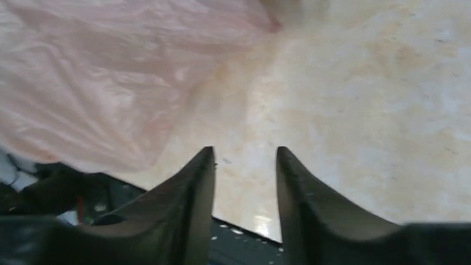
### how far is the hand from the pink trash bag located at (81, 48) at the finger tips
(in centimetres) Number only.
21.1

